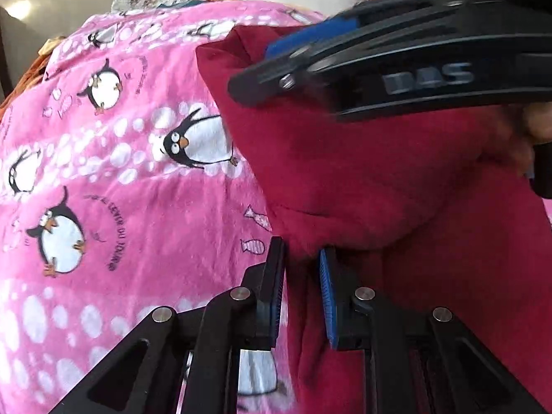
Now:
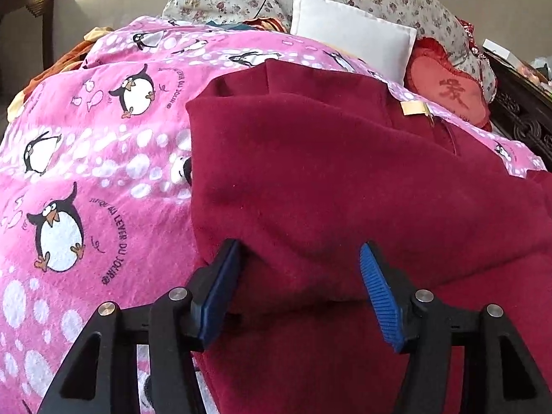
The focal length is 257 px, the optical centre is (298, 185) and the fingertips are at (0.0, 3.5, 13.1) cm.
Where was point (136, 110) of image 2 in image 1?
[108, 104]
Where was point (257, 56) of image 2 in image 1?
[214, 26]
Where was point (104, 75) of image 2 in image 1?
[68, 80]
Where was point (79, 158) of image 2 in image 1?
[63, 164]
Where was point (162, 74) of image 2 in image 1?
[125, 64]
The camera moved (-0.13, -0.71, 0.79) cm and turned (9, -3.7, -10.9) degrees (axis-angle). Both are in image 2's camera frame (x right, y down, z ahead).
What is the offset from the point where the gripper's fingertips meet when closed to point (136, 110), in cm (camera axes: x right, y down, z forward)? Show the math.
In image 1: (108, 104)
Lens distortion: too large to triangulate
Depth by eye: about 16.4 cm
Right of the camera: about -12.6 cm
Down from the camera: about -5.8 cm
Offset = (right, down, depth) - fingertips = (-12.6, -5.8, 16.4) - (0.0, 3.5, 13.1) = (-12.6, -9.3, 3.3) cm
Between the fingers? no
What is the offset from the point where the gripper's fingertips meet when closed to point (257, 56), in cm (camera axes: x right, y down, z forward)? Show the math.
In image 1: (214, 26)
Lens distortion: too large to triangulate
Depth by eye: about 23.0 cm
Right of the camera: about -4.1 cm
Down from the camera: about -12.9 cm
Offset = (right, down, depth) - fingertips = (-4.1, -12.9, 23.0) - (0.0, 3.5, 13.1) = (-4.1, -16.4, 9.9) cm
Between the fingers? no
